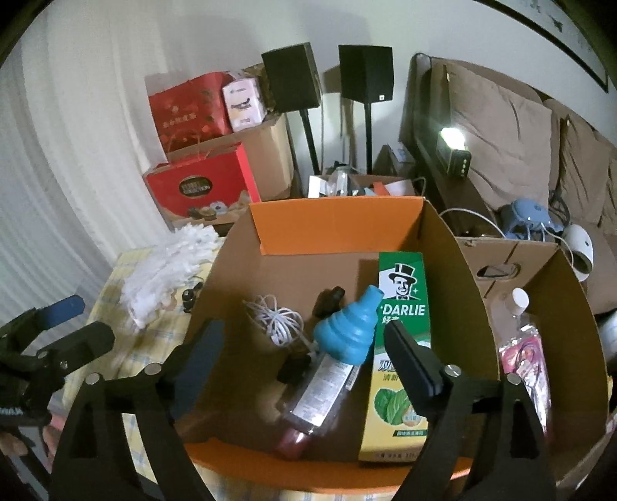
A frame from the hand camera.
* **depth at the toothpaste box seen at [384, 421]:** 152 millimeters.
* **range offset the duster seen at [166, 262] behind the funnel seen at [349, 332]:** 109 millimeters.
* **depth reading for the bottle seen at [320, 393]:** 189 millimeters.
* **farther of the spot at [297, 154] and the spot at [193, 174]:** The spot at [297, 154].
* **closest between the spot at [326, 399] and the spot at [211, 252]:** The spot at [326, 399].
* **sensor-to-spot at [118, 375] distance:** 241 millimeters.
* **camera depth of the spot at [411, 66]:** 664 millimeters.
